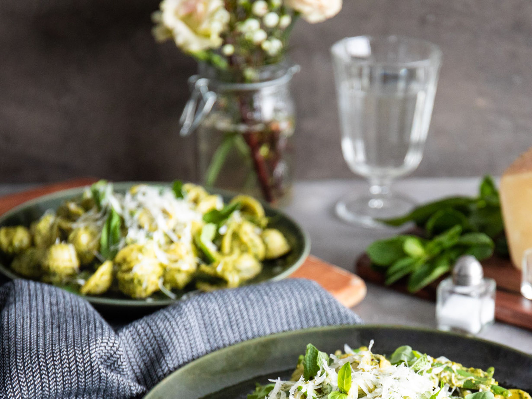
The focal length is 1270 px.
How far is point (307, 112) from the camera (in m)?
1.211
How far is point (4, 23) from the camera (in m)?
1.124
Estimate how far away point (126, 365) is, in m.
0.786
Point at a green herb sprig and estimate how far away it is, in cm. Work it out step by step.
Position in the image: (442, 236)
Edges: (381, 268), (500, 207)
Apparent span = sqrt((500 - 381)^2 + (268 - 207)^2) = 134 px
Real span: about 10.4 cm
Distance = focal length * real span / apparent span = 1270 * 10.4 / 134 = 98.6 cm
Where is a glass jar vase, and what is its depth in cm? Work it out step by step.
Position in the image: (244, 133)
Edges: (232, 83), (260, 199)
Apparent span = sqrt((260 - 232)^2 + (199 - 83)^2) = 119 px
Real span: about 10.2 cm
Distance = focal length * real span / apparent span = 1270 * 10.2 / 119 = 108.9 cm
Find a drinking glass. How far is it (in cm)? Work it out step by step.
Position in the image: (383, 118)
Edges: (373, 226), (390, 36)
Apparent span = sqrt((390 - 373)^2 + (226 - 36)^2) = 191 px
Real span: about 16.0 cm
Distance = focal length * real span / apparent span = 1270 * 16.0 / 191 = 106.4 cm
